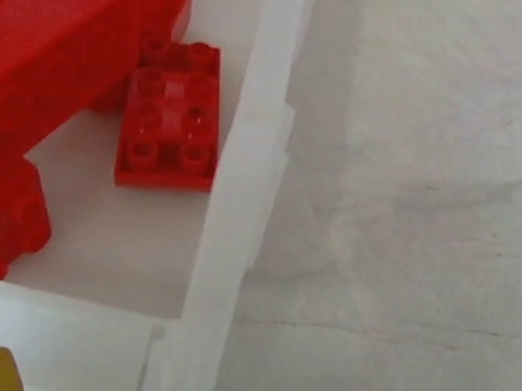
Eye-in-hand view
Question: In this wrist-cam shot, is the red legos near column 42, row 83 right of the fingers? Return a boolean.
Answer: False

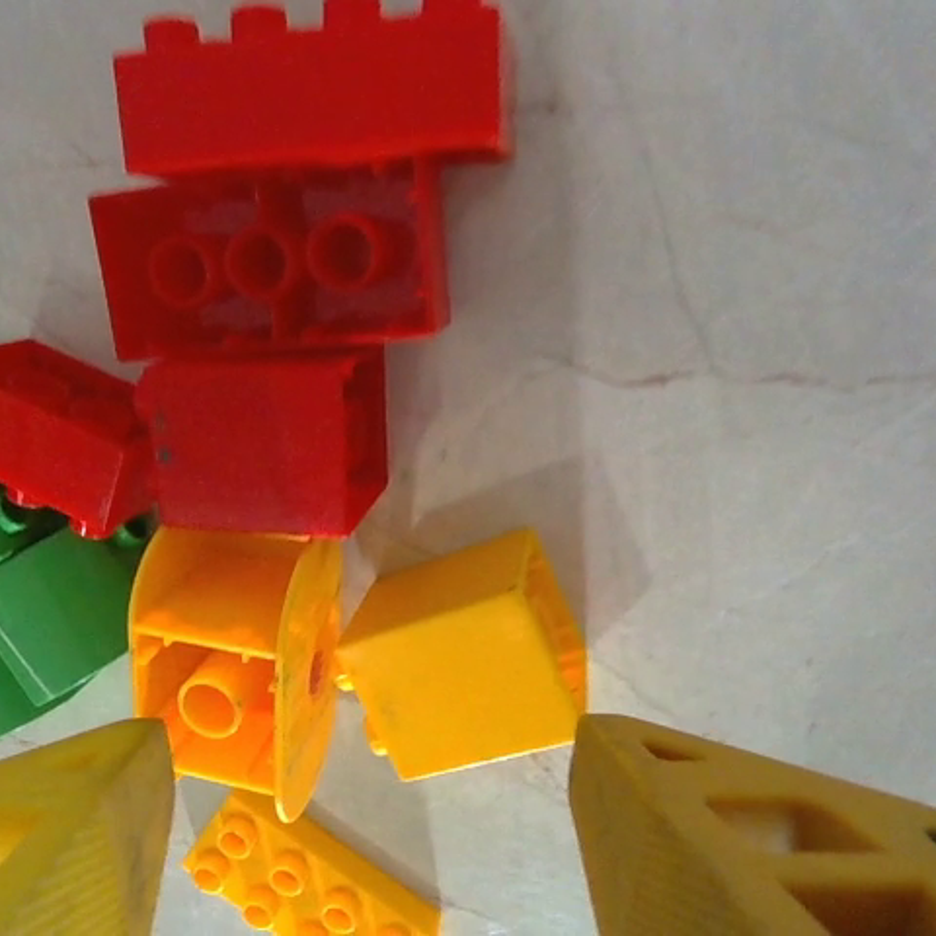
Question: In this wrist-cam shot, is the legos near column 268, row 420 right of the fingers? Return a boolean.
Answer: False

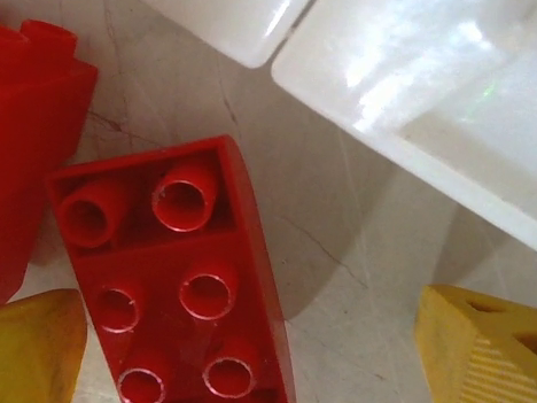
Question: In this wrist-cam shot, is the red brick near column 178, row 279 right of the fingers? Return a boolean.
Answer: False

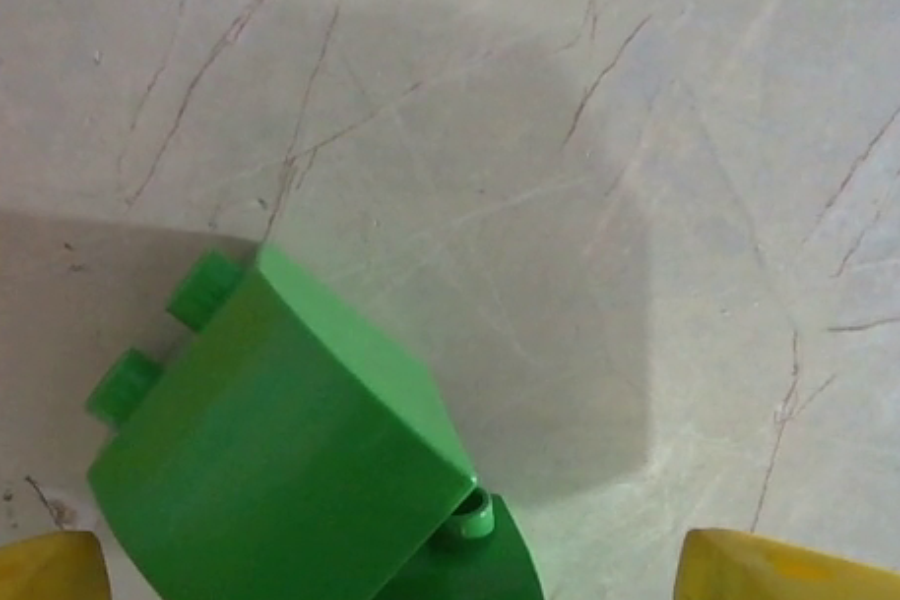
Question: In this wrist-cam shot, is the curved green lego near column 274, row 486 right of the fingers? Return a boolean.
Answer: False

